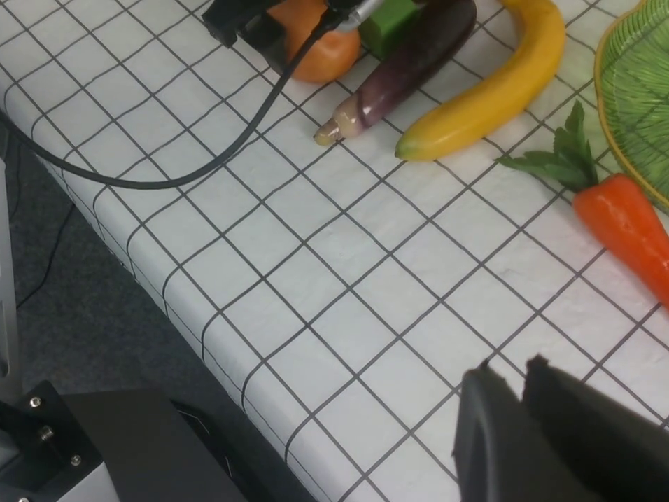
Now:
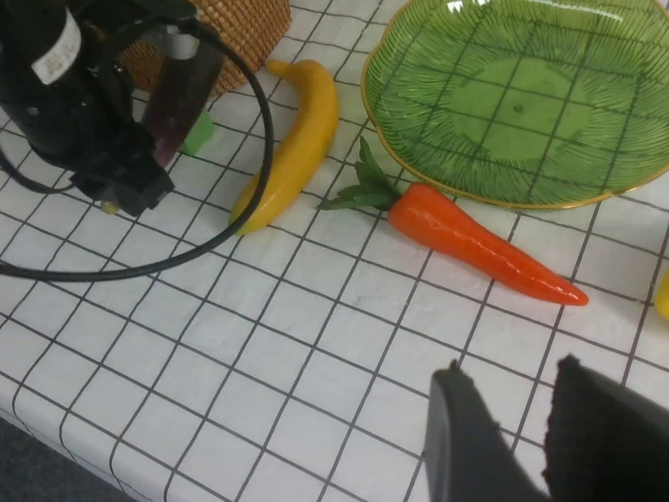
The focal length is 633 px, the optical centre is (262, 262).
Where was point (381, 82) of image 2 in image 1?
[617, 51]
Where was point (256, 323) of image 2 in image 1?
[389, 254]
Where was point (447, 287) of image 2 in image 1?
[606, 294]
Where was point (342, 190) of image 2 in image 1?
[530, 151]
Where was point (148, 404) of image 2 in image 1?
[257, 290]
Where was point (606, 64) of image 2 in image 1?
out of view
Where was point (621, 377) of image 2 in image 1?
out of view
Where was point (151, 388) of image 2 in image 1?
[264, 277]
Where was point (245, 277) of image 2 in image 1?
[392, 204]
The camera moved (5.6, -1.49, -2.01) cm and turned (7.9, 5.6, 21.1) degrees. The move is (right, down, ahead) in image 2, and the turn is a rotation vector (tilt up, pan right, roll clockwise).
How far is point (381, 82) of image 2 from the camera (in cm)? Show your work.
Same point in image 1: (617, 51)
Lens distortion: small
Corrected for the turn = (617, 51) rotated by (-7.9, -5.6, -21.1) degrees = (453, 57)
Shift in x = 453 - 381 = 72 px
Pixels from centre = 453 - 262 = 191 px
Depth = (focal length * move right - pixels from centre * move ahead) / shift = (633 * 5.6 - 191 * (-2.01)) / 72 = (3544.8 - (-383.91)) / 72 = 3928.71 / 72 = 54.6 cm
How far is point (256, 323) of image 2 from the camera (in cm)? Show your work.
Same point in image 1: (389, 254)
Lens distortion: small
Corrected for the turn = (389, 254) rotated by (-7.9, -5.6, -21.1) degrees = (332, 306)
Shift in x = 332 - 256 = 76 px
Pixels from centre = 332 - 262 = 70 px
Depth = (focal length * move right - pixels from centre * move ahead) / shift = (633 * 5.6 - 70 * (-2.01)) / 76 = (3544.8 - (-140.7)) / 76 = 3685.5 / 76 = 48.5 cm
